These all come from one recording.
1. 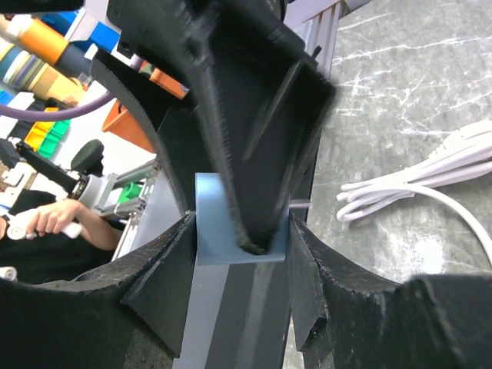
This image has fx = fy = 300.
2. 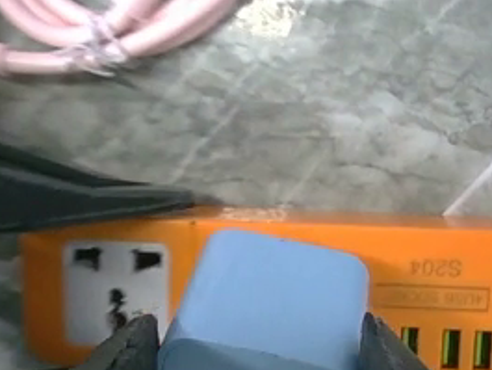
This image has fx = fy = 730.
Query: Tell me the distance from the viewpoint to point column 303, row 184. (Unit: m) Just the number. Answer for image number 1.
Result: 0.43
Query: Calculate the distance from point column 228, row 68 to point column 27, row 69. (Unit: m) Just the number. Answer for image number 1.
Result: 2.51
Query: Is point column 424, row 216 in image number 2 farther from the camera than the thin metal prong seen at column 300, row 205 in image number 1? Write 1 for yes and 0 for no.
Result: 0
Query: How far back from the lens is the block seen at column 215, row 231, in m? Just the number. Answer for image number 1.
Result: 0.13
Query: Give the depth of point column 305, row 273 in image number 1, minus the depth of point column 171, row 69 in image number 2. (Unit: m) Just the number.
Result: -0.16
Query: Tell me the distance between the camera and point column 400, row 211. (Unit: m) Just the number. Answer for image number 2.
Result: 0.24
